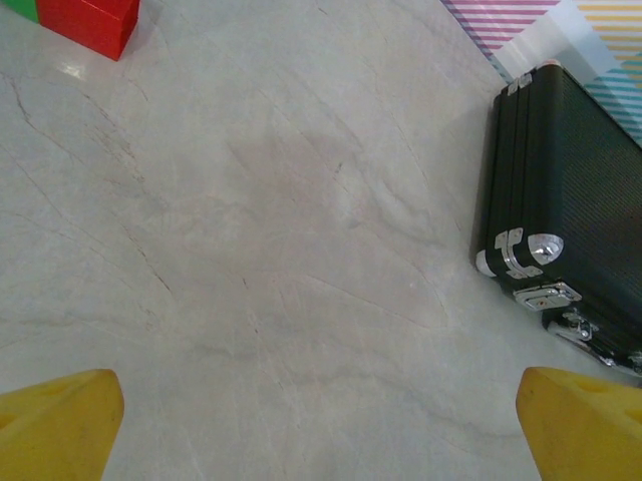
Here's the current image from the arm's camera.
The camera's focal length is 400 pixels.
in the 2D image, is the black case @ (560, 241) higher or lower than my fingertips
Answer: higher
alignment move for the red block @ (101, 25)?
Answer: 4.3 in left; 3.3 in up
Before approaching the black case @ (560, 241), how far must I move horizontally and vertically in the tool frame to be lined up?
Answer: 6.4 in right; 1.6 in down
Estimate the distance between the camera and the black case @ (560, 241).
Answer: ~10.2 in
